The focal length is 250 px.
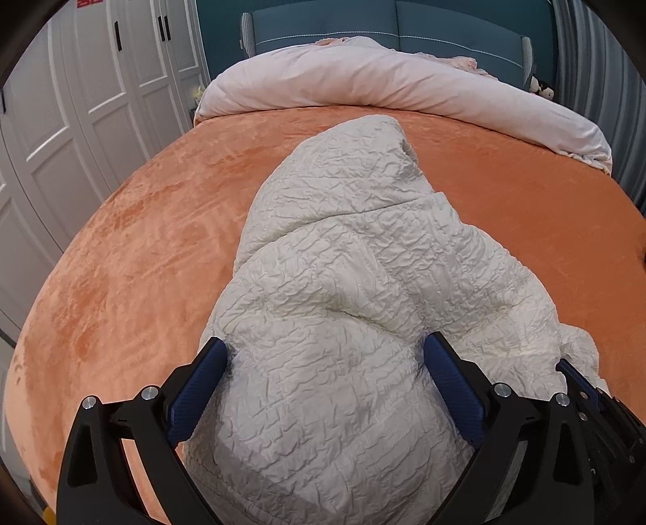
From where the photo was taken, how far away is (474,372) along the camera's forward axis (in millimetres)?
75

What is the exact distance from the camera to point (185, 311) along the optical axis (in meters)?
0.208

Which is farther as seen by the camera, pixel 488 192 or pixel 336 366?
pixel 488 192

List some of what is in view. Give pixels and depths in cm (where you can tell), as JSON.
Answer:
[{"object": "large white crinkled garment", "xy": [355, 282], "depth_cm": 10.5}, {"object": "rolled pale pink duvet", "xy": [384, 81], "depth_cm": 55.1}, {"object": "orange bed cover", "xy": [141, 242], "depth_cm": 28.5}, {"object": "teal headboard", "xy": [363, 24]}]

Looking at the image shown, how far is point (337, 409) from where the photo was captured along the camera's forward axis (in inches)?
3.36

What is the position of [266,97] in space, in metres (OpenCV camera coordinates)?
(-0.188, -0.569, 0.660)

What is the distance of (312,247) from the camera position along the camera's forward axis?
110 millimetres

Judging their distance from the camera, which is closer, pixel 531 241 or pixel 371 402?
pixel 371 402

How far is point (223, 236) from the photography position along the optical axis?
27.4cm

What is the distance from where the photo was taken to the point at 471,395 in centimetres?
6.6

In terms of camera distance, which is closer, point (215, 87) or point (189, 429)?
point (189, 429)

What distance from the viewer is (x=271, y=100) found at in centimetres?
66.9

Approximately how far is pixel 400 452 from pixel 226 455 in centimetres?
7.0

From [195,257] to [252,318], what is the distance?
0.185m

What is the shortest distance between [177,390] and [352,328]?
2.93 inches

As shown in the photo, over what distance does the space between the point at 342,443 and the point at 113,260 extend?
1.218 ft

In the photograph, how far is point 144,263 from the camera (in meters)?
0.255

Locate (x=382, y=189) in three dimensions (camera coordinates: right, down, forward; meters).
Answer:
(0.026, -0.037, 0.108)
